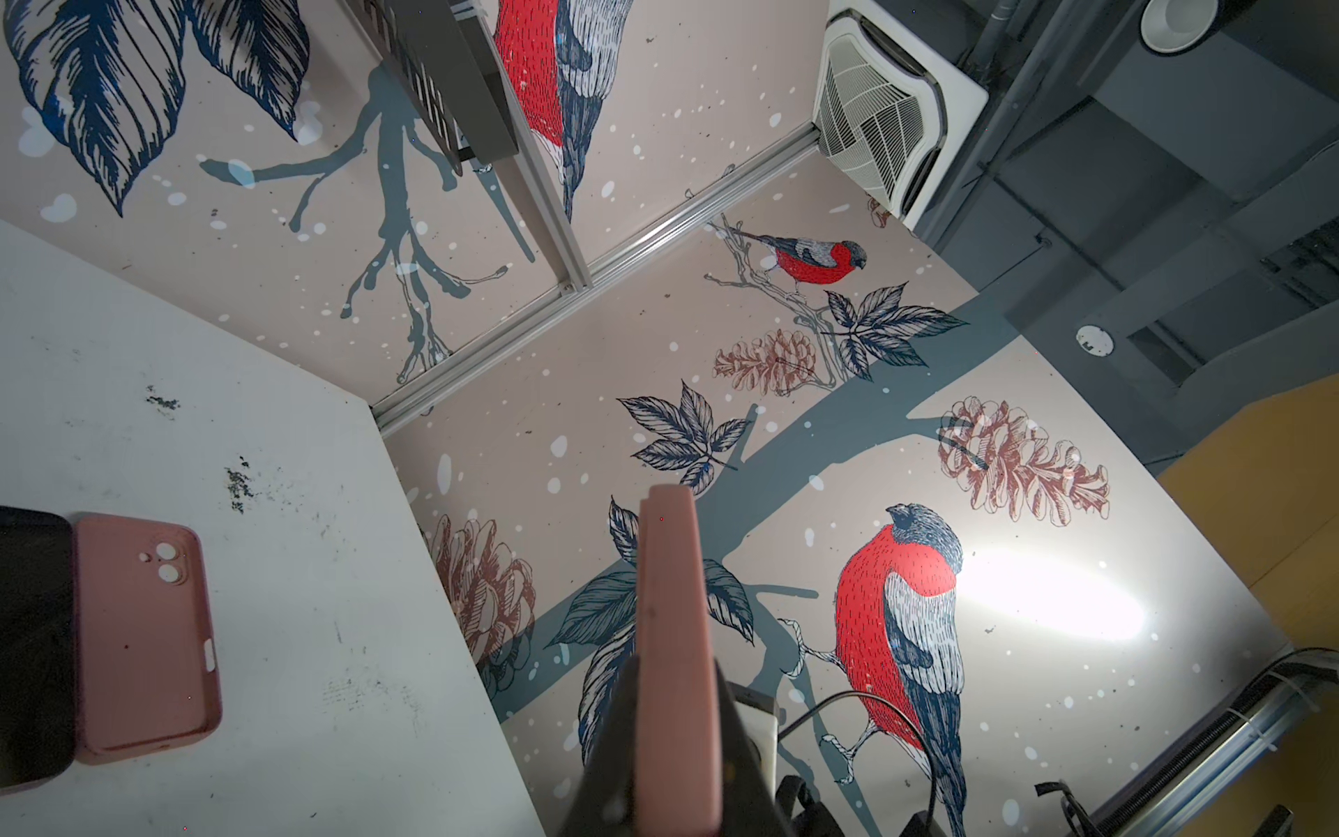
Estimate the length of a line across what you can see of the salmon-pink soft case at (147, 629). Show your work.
True size: about 15.2 cm
Edges: (147, 520), (148, 752)
Size in pixels = sqrt((148 - 147)^2 + (752 - 520)^2) = 232 px
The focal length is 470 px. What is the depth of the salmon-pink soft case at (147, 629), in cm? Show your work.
Distance from the camera = focal length * true size / size in pixels = 470 * 15.2 / 232 = 30.8 cm
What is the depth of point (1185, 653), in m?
0.622
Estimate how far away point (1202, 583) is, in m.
0.636
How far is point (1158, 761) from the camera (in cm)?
59.5
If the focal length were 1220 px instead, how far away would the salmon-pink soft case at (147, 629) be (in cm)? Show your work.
Distance from the camera = focal length * true size / size in pixels = 1220 * 15.2 / 232 = 79.9 cm
